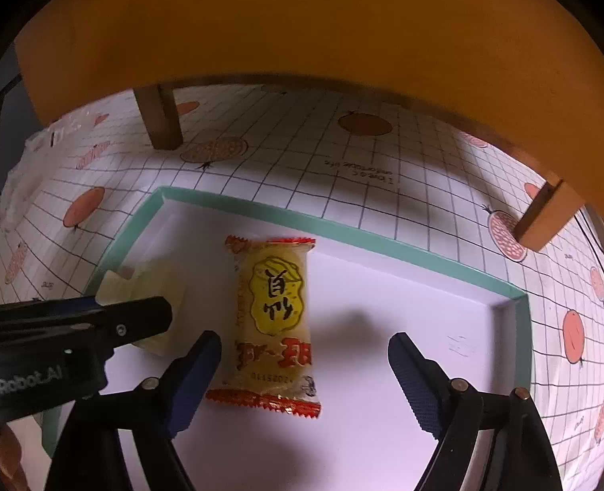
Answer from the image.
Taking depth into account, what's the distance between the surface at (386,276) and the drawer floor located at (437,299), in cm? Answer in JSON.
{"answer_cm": 4.1}
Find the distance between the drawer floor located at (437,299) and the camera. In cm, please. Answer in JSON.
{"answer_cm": 14.7}
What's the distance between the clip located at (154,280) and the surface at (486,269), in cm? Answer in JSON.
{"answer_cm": 24.7}
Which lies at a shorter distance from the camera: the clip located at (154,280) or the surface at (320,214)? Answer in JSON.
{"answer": "clip located at (154,280)"}
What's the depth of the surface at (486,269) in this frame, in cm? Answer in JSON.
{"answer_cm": 16.5}
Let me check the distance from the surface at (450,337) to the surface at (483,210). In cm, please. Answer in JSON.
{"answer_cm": 15.3}
